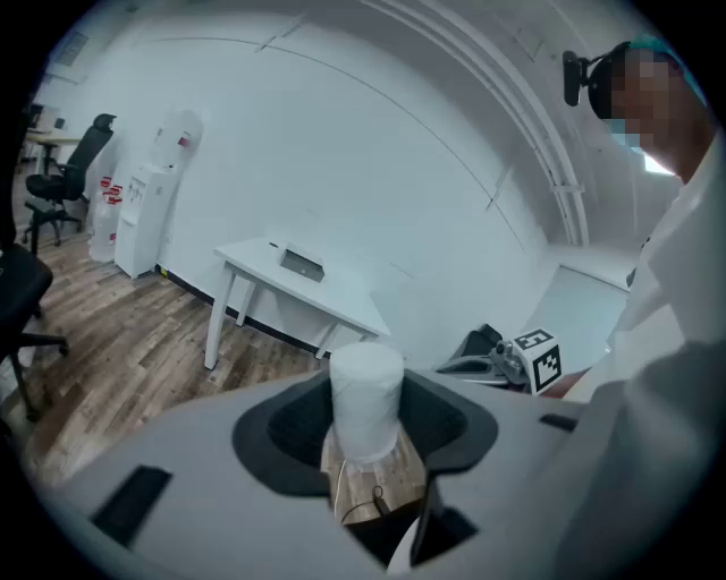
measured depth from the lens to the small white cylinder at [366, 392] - 9.2 cm
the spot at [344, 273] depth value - 125.9 cm
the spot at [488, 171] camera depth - 115.8 cm
